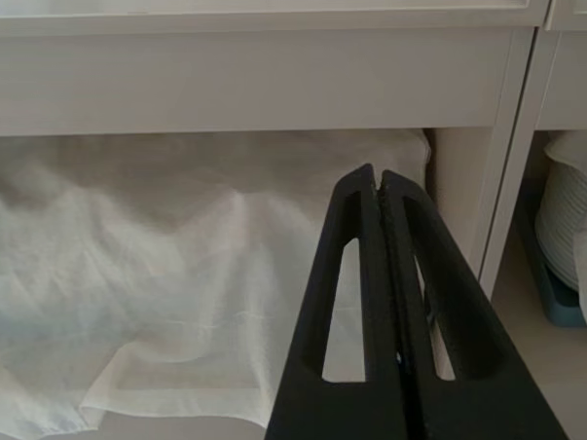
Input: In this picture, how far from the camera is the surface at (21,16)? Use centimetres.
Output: Approx. 44.2 centimetres.
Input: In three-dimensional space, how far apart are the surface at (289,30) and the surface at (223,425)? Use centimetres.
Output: Approx. 57.4 centimetres.
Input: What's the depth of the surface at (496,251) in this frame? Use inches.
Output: Approx. 23.5 inches.
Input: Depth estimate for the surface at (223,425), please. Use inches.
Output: Approx. 33.1 inches.
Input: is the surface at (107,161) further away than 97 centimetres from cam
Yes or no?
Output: No.
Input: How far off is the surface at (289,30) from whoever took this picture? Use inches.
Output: Approx. 17.3 inches.
